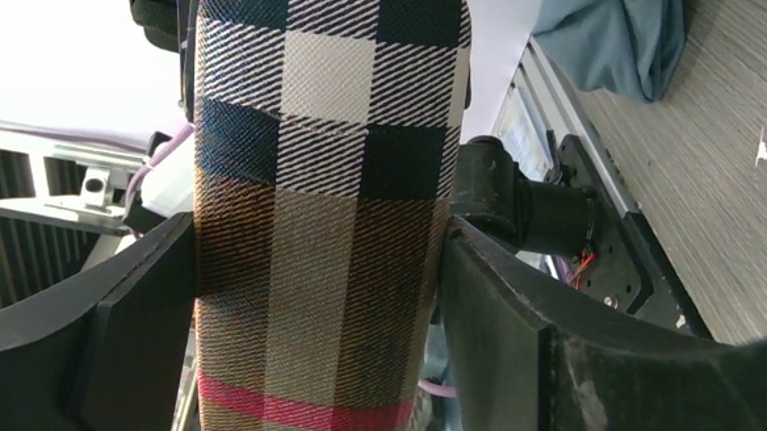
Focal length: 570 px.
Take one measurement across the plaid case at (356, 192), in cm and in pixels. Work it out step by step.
Actual size ≈ 5.6 cm
Edges: (195, 189), (447, 195)
Size in pixels = sqrt((447 - 195)^2 + (195 - 189)^2) = 252 px
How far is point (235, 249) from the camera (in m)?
0.125
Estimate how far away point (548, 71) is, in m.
0.654
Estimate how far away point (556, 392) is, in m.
0.072
